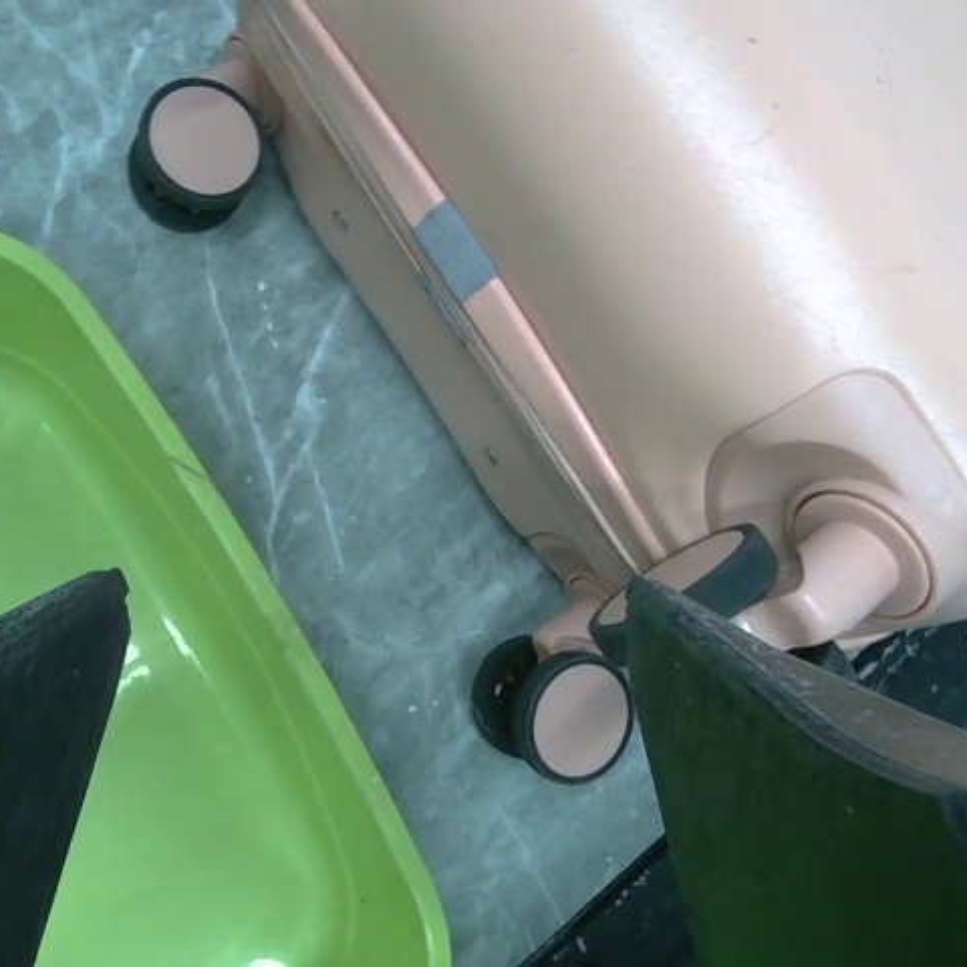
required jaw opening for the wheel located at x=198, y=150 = 0.052 meters.
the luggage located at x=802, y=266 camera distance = 0.226 meters.
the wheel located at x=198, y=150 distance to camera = 0.369 meters.
